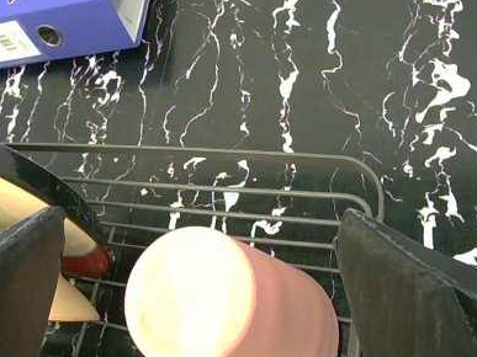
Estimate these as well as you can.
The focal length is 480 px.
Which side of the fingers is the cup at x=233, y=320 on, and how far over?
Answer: right: 0.014 meters
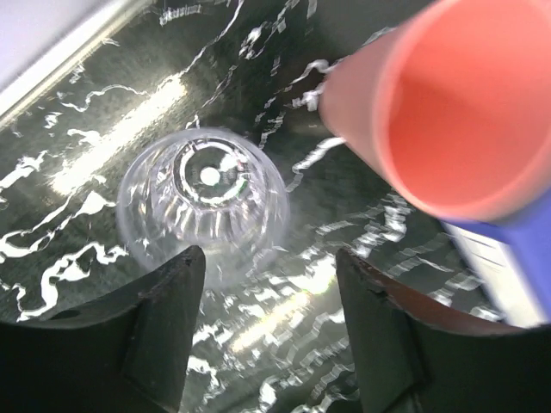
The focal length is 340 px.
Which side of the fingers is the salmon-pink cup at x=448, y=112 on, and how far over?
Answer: right: 0.096 meters
